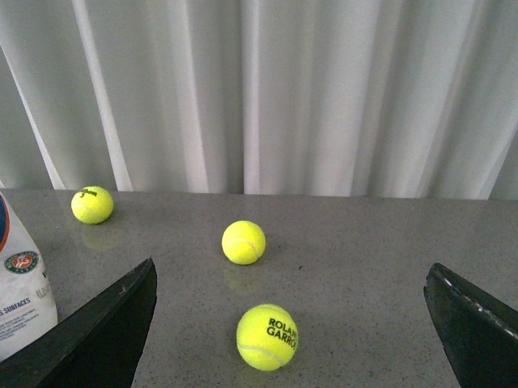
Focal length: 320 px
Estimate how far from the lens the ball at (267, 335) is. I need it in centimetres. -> 33.1 cm
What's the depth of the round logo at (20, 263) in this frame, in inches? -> 12.7 in
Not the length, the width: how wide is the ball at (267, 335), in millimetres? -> 66 mm
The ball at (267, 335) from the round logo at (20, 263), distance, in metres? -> 0.261 m
